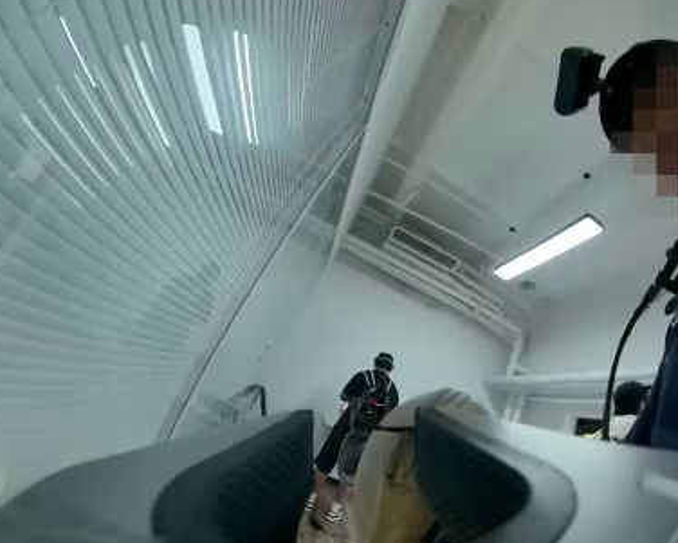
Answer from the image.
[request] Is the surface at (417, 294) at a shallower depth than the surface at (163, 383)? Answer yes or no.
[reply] no
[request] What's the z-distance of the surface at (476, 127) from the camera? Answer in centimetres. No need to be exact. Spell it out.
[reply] two hundred six centimetres
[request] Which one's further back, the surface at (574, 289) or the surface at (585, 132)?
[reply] the surface at (574, 289)
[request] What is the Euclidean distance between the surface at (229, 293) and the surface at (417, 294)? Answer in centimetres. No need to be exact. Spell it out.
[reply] three hundred nineteen centimetres
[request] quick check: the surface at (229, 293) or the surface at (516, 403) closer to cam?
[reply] the surface at (229, 293)
